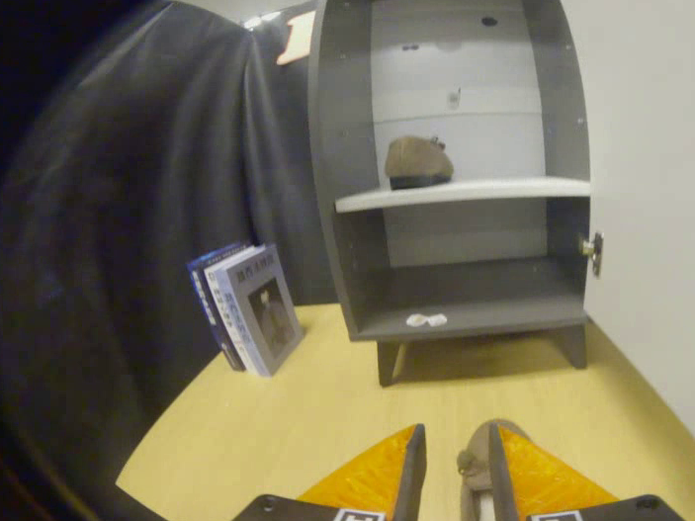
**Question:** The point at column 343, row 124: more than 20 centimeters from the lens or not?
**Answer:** yes

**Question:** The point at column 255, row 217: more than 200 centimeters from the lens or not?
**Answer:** no

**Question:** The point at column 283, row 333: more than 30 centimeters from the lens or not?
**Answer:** yes

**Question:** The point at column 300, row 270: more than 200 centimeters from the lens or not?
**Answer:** no

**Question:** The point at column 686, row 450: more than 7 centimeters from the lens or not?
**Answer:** yes

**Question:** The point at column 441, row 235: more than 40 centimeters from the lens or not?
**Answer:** yes

